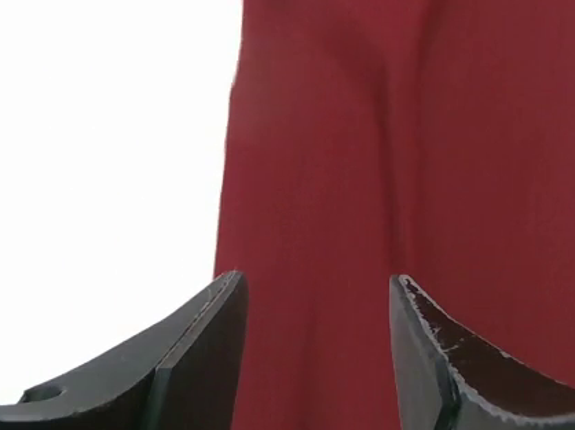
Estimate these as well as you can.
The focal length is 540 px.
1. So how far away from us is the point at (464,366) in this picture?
The estimated depth of the point at (464,366) from the camera is 8.2 centimeters.
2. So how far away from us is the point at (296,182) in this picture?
The estimated depth of the point at (296,182) from the camera is 26.7 centimeters.
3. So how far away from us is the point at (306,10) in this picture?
The estimated depth of the point at (306,10) from the camera is 27.4 centimeters.
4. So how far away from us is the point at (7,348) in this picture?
The estimated depth of the point at (7,348) from the camera is 29.0 centimeters.
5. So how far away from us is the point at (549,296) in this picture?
The estimated depth of the point at (549,296) from the camera is 24.0 centimeters.
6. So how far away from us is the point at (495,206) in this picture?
The estimated depth of the point at (495,206) from the camera is 25.0 centimeters.
